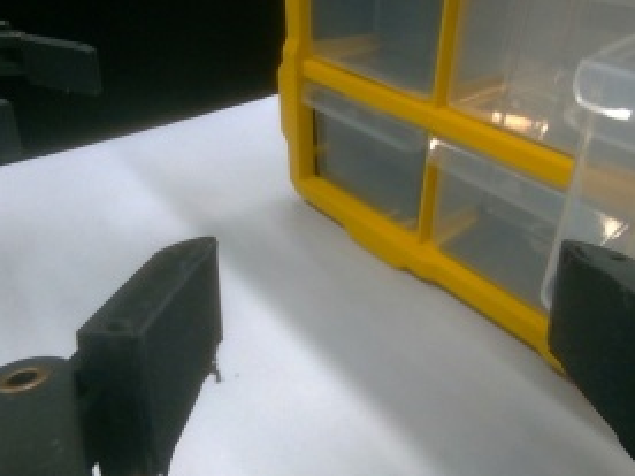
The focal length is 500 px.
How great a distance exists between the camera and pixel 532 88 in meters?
0.233

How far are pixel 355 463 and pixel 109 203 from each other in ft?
0.990

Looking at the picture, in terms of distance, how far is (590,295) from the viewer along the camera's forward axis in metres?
0.084

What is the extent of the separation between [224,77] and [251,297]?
0.346 meters

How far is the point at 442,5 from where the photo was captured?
0.820 ft

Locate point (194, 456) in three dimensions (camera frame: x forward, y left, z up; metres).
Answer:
(0.242, 0.058, -0.104)

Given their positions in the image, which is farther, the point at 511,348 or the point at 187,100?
the point at 187,100

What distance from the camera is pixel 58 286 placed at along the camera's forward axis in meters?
0.344

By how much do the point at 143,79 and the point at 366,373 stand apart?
41.2 cm

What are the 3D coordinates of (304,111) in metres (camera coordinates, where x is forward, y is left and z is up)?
(0.375, 0.009, 0.095)

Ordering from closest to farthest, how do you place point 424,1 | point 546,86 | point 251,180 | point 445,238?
point 546,86 → point 424,1 → point 445,238 → point 251,180

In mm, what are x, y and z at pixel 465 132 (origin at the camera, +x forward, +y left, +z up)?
(264, -80, 57)

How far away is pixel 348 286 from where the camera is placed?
33.8 centimetres

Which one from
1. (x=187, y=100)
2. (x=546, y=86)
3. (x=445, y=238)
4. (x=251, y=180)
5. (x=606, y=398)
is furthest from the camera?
(x=187, y=100)

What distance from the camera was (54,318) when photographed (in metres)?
0.319

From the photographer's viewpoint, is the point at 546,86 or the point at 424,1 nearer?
the point at 546,86

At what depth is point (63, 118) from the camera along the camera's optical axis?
1.668 feet

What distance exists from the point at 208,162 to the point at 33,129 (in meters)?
0.176

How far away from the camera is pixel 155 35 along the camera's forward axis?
1.713 feet

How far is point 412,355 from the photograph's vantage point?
0.944 feet

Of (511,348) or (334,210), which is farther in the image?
(334,210)

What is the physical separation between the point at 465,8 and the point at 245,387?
0.228 metres

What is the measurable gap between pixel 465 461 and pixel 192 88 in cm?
48.1
